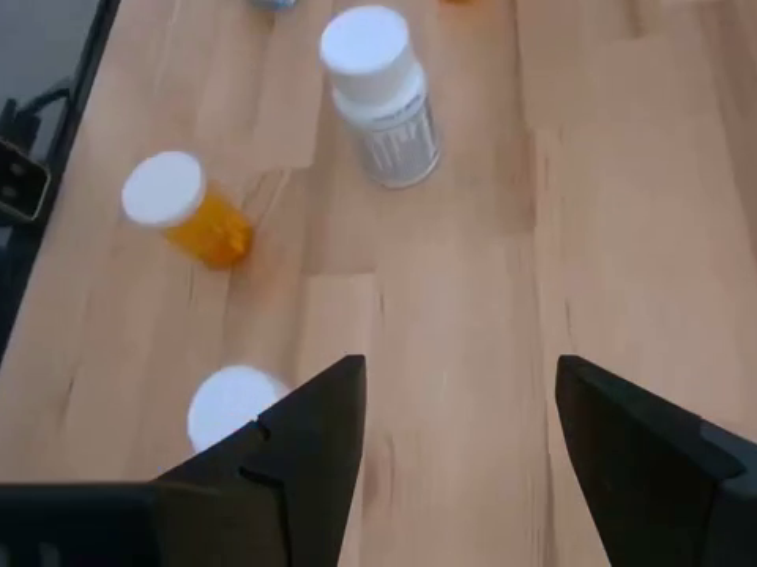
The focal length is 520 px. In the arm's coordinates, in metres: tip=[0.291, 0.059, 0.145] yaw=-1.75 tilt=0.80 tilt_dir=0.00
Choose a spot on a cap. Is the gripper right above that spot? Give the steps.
Cap: pixel (164, 183)
Where the gripper would land: (498, 455)
Gap right in the image: about -0.162 m
Gap up in the image: about 0.129 m
Image right, in the arm's axes = (cos(yaw), sin(yaw)) = (cos(-1.75), sin(-1.75)) = (-0.178, -0.984)
Image up, in the arm's axes = (-sin(yaw), cos(yaw)) = (0.984, -0.178)
Move = gap right * image right + gap up * image up = -0.162 * (-0.178, -0.984) + 0.129 * (0.984, -0.178) = (0.156, 0.136) m
New position = tip + move = (0.291, 0.059) + (0.156, 0.136) = (0.447, 0.195) m
Length of the move = sqrt(0.156^2 + 0.136^2) = 0.207 m
Lined up (within 0.02 m)? 0.207 >= 0.02, so no
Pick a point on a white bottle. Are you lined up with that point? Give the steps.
White bottle: pixel (368, 57)
Where the gripper would land: (498, 455)
Gap right in the image: about -0.046 m
Gap up in the image: about 0.165 m
Image right, in the arm's axes = (cos(yaw), sin(yaw)) = (cos(-1.75), sin(-1.75)) = (-0.178, -0.984)
Image up, in the arm's axes = (-sin(yaw), cos(yaw)) = (0.984, -0.178)
Move = gap right * image right + gap up * image up = -0.046 * (-0.178, -0.984) + 0.165 * (0.984, -0.178) = (0.171, 0.016) m
New position = tip + move = (0.291, 0.059) + (0.171, 0.016) = (0.462, 0.075) m
Length of the move = sqrt(0.171^2 + 0.016^2) = 0.172 m
Lined up (within 0.02 m)? 0.172 >= 0.02, so no
